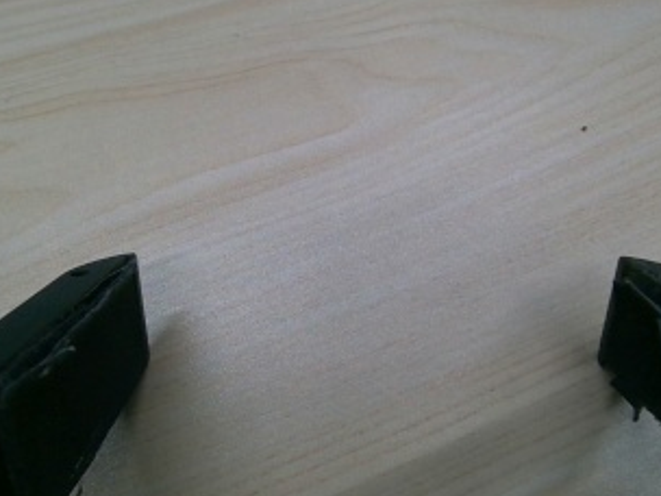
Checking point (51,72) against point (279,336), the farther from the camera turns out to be point (51,72).
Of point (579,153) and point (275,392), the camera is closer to point (275,392).
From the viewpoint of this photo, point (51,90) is 5.1in away.
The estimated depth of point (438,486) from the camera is 3.4in.
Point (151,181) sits 4.6in from the camera.
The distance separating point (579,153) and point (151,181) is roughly 4.3in.
